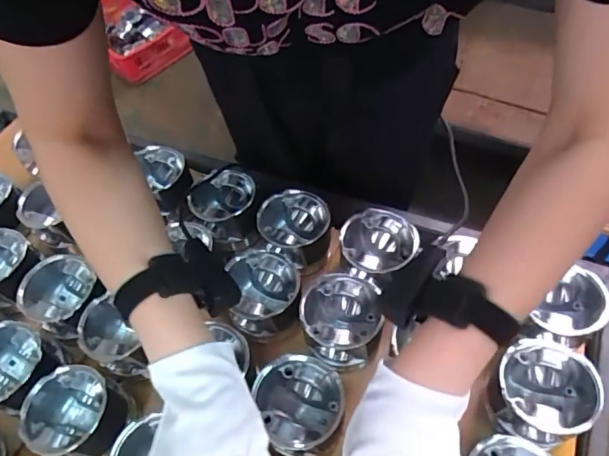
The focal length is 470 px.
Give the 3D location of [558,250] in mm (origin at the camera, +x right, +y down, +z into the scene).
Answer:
(172, 15, 322)

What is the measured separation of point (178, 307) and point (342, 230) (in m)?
0.267

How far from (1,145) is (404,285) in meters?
0.822

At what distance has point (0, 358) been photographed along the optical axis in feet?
1.891

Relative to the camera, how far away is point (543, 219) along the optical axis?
1.057 feet

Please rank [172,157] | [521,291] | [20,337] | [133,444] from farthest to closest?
[172,157] → [20,337] → [133,444] → [521,291]

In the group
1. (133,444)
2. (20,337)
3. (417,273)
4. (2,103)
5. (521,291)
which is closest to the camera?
(521,291)

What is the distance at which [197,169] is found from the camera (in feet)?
2.399

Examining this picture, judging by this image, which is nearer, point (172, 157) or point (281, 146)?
point (281, 146)

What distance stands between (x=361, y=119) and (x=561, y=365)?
0.356 metres

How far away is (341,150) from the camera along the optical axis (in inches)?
24.52

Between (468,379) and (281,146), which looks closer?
(468,379)

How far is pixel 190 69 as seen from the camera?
1.756 metres

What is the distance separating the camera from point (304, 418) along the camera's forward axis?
20.42 inches

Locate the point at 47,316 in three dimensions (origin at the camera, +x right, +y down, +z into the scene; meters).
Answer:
(-0.309, 0.106, 0.570)

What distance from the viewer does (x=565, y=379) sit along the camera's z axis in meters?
0.488

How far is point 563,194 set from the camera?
317mm

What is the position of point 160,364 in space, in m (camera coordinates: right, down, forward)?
(-0.112, 0.107, 0.371)

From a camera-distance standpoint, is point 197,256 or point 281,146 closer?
point 197,256

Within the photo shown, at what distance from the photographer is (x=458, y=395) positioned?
340mm

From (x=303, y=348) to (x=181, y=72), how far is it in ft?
4.683

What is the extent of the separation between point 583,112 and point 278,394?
0.404 metres

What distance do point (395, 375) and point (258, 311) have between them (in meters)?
0.242
